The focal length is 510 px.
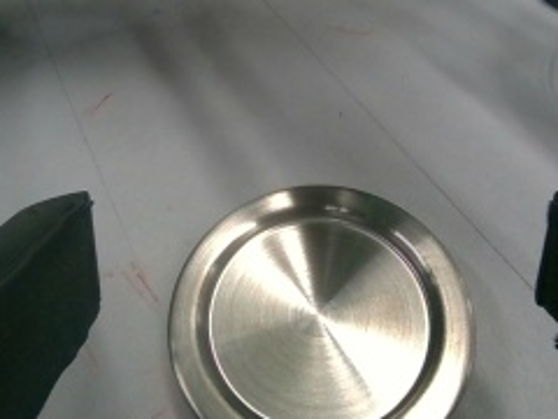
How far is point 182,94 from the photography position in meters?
0.189

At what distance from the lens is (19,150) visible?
0.180m

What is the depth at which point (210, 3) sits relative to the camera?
21.8 centimetres

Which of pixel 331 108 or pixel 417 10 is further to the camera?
pixel 417 10

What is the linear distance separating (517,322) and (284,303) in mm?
62

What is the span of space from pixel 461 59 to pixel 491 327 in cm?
10.4

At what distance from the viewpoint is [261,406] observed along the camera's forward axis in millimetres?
112

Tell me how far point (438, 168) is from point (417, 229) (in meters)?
0.041

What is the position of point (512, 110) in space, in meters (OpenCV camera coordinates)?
(0.081, -0.034, 0.174)

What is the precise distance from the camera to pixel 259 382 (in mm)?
115

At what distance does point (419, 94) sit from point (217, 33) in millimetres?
87

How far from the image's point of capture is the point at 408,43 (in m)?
0.196

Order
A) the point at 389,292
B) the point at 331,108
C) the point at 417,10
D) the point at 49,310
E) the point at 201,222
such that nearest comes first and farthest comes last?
the point at 49,310
the point at 389,292
the point at 201,222
the point at 331,108
the point at 417,10

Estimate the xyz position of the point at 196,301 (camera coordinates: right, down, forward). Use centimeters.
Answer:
(-2.0, 2.2, 12.5)

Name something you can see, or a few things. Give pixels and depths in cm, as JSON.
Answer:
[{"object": "lid", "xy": [319, 322], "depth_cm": 12.0}]

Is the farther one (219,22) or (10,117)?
(219,22)

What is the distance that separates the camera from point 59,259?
79 mm

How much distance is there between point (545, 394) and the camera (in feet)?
0.409
